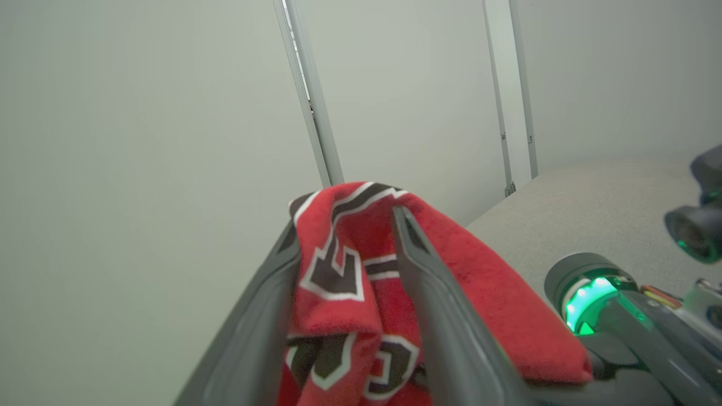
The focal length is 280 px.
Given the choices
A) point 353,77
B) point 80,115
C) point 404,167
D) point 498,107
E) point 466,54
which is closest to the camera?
point 80,115

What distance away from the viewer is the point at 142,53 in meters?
0.51

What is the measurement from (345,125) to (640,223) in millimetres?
721

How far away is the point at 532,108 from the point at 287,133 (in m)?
1.06

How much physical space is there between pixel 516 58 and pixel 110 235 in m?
1.47

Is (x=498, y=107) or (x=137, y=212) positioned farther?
(x=498, y=107)

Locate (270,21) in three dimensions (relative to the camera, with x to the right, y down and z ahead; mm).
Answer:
(-220, -422, 667)

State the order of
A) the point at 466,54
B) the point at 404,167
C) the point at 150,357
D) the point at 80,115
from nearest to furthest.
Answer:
the point at 80,115 → the point at 150,357 → the point at 404,167 → the point at 466,54

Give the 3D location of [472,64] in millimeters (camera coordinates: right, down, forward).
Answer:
(506, -582, 1231)

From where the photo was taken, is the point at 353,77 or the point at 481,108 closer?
the point at 353,77

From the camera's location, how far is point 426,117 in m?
1.05

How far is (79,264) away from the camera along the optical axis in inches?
18.44

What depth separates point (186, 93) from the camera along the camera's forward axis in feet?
1.85

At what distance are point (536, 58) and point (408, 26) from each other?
565 mm

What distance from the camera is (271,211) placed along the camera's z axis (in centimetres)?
69.4

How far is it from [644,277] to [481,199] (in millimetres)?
983

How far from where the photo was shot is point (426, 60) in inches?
40.51

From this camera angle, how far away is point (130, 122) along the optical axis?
0.51 meters

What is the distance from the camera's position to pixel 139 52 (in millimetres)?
509

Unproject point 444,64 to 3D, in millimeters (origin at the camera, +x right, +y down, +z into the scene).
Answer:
(335, -520, 1097)

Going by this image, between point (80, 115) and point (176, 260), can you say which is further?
point (176, 260)

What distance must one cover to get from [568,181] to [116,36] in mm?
1221

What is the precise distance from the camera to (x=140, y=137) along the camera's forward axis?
1.705 feet
